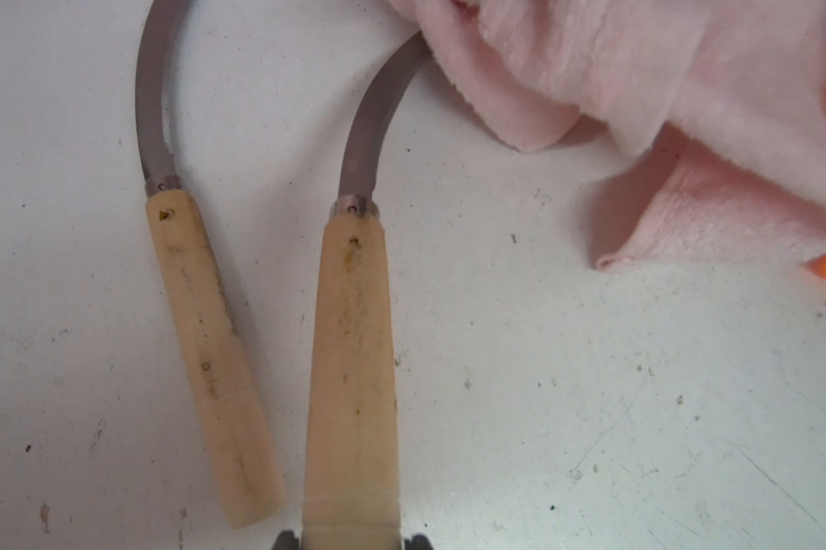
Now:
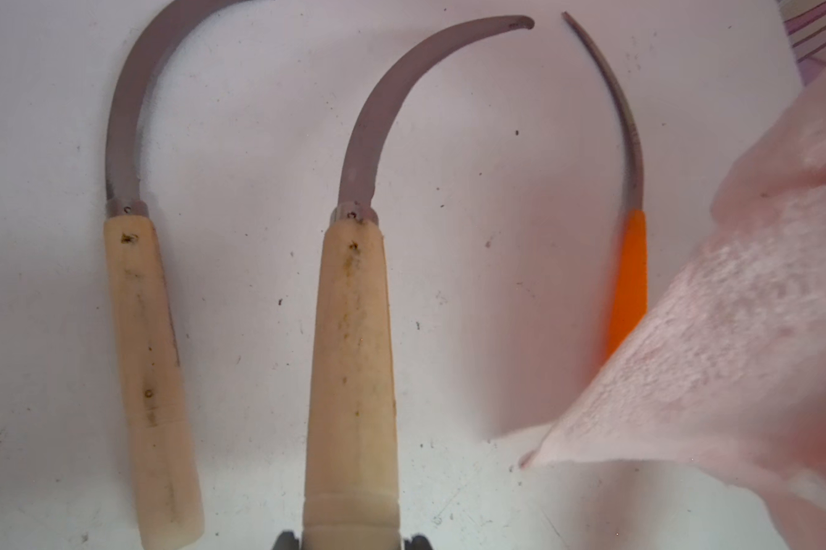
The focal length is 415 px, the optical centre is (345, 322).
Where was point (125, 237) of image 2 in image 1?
[163, 214]
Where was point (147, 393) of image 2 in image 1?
[204, 366]
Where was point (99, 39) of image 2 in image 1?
[120, 30]
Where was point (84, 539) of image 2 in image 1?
[183, 514]
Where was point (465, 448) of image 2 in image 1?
[604, 381]
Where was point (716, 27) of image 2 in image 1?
out of view
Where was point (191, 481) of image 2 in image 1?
[262, 452]
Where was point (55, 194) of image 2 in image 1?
[107, 193]
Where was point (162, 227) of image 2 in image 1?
[203, 196]
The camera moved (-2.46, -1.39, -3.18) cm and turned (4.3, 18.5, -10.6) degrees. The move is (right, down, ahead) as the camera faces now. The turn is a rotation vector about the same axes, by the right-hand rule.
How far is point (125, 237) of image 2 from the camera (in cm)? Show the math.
In image 1: (163, 214)
Lens distortion: small
Without the rotation = (163, 214) rotated by (-4.3, -18.5, 10.6) degrees = (5, 175)
Parallax in x = 5 - 125 = -120 px
Pixels from centre = 5 - 345 = -340 px
Depth = (focal length * move right - pixels from centre * move ahead) / parallax = (415 * (-2.46) - (-340) * (-3.18)) / (-120) = (-1020.9 - 1081.2) / (-120) = -2102.1 / (-120) = 17.5 cm
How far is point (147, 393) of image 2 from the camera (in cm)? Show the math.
In image 1: (204, 366)
Lens distortion: small
Without the rotation = (204, 366) rotated by (-4.3, -18.5, 10.6) degrees = (17, 363)
Parallax in x = 17 - 147 = -130 px
Pixels from centre = 17 - 345 = -328 px
Depth = (focal length * move right - pixels from centre * move ahead) / parallax = (415 * (-2.46) - (-328) * (-3.18)) / (-130) = (-1020.9 - 1043.04) / (-130) = -2063.94 / (-130) = 15.9 cm
